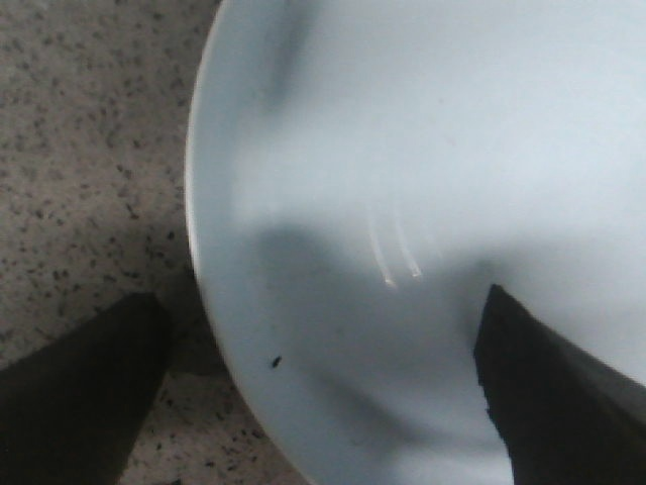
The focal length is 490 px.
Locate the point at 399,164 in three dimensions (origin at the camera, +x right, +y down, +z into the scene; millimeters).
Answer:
(19, -14, 124)

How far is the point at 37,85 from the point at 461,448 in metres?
0.139

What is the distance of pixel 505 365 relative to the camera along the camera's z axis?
0.098 meters

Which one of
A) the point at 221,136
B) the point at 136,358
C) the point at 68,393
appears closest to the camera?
the point at 68,393

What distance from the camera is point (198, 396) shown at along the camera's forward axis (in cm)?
12.6

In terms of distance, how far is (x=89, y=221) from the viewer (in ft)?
0.405

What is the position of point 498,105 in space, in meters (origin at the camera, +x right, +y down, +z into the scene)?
(0.044, -0.029, 0.125)

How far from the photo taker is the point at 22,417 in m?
0.064

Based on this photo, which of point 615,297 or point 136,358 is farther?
point 615,297

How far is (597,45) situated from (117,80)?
11.9 centimetres

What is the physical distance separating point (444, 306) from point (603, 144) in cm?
5.7

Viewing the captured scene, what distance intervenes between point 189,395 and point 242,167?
5.9cm

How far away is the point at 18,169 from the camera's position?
0.401 ft

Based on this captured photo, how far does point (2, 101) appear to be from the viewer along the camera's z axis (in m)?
0.121

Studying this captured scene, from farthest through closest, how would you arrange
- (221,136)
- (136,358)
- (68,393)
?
(221,136) > (136,358) > (68,393)

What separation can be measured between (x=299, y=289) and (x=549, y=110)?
0.077m

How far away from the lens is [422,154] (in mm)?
125

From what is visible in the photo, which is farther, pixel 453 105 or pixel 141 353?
pixel 453 105

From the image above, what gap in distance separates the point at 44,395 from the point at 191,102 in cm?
7.6

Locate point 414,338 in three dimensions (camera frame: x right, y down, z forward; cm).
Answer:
(2.3, 3.1, 12.8)

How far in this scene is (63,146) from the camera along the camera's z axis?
12.2 cm

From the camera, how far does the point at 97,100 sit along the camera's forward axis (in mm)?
122

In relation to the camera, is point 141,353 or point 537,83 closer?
point 141,353
